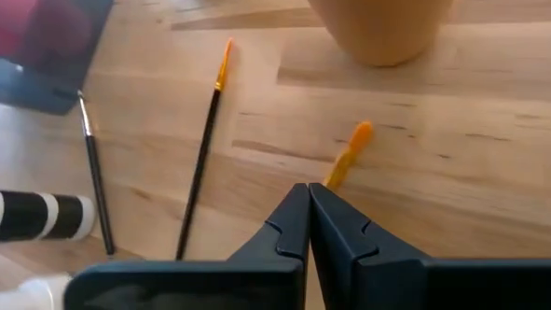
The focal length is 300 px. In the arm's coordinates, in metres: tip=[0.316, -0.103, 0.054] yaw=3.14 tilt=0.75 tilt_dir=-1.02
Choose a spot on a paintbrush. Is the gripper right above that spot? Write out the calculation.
Paintbrush: pixel (346, 156)
Going straight down, the gripper lands at: (357, 205)
Offset right in the picture ≈ -0.004 m
Offset up in the picture ≈ 0.028 m
Picture right, in the arm's axes = (cos(yaw), sin(yaw)) = (cos(3.14), sin(3.14)) = (-1.000, 0.002)
Picture up, in the arm's axes = (-sin(yaw), cos(yaw)) = (-0.002, -1.000)
Move = offset right × picture right + offset up × picture up = -0.004 × (-1.000, 0.002) + 0.028 × (-0.002, -1.000) = (0.004, -0.028) m
New position = tip + move = (0.316, -0.103) + (0.004, -0.028) = (0.320, -0.131) m
Distance to move = √(0.004² + (-0.028)²) = 0.028 m
Lined up (within 0.02 m)? 0.028 ≥ 0.02, so no
